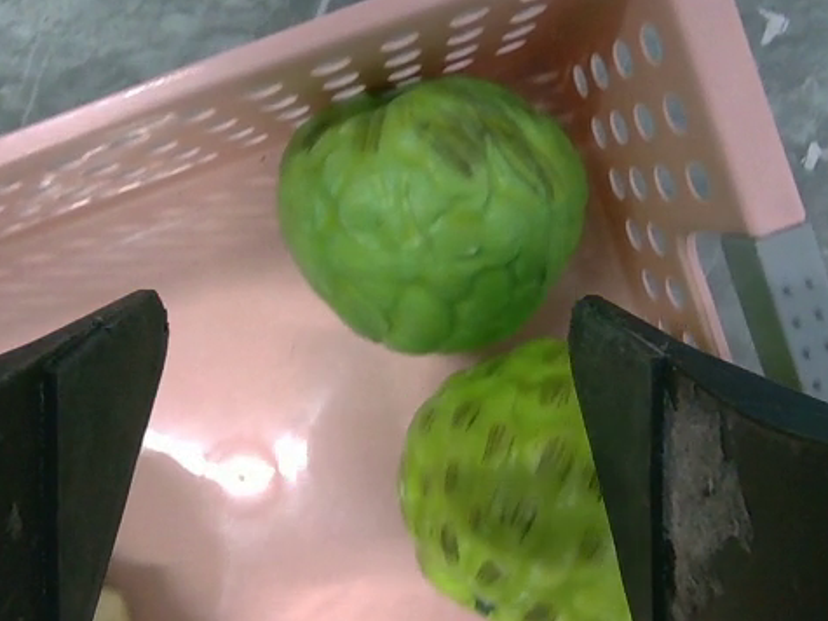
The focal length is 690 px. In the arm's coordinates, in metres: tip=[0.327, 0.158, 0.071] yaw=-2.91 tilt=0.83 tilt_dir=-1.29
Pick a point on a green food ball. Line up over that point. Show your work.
Green food ball: pixel (434, 231)
Where the gripper would land: (378, 302)
Gap right in the picture ~ 0.012 m
Gap up in the picture ~ 0.017 m
Picture right, in the arm's axes = (cos(yaw), sin(yaw)) = (cos(-2.91), sin(-2.91)) = (-0.973, -0.230)
Picture up, in the arm's axes = (-sin(yaw), cos(yaw)) = (0.230, -0.973)
Move = gap right * picture right + gap up * picture up = 0.012 * (-0.973, -0.230) + 0.017 * (0.230, -0.973) = (-0.008, -0.019) m
New position = tip + move = (0.327, 0.158) + (-0.008, -0.019) = (0.319, 0.139) m
Distance to move = sqrt((-0.008)**2 + (-0.019)**2) = 0.021 m
Lined up before moving (within 0.02 m)? 0.021 >= 0.02, so no
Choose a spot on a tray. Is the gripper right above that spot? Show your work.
Tray: pixel (692, 72)
Where the gripper would land: (378, 302)
Gap right in the picture ~ 0.059 m
Gap up in the picture ~ 0.047 m
Picture right, in the arm's axes = (cos(yaw), sin(yaw)) = (cos(-2.91), sin(-2.91)) = (-0.973, -0.230)
Picture up, in the arm's axes = (-sin(yaw), cos(yaw)) = (0.230, -0.973)
Move = gap right * picture right + gap up * picture up = 0.059 * (-0.973, -0.230) + 0.047 * (0.230, -0.973) = (-0.047, -0.059) m
New position = tip + move = (0.327, 0.158) + (-0.047, -0.059) = (0.280, 0.099) m
Distance to move = sqrt((-0.047)**2 + (-0.059)**2) = 0.075 m
Lined up (within 0.02 m)? 0.075 >= 0.02, so no
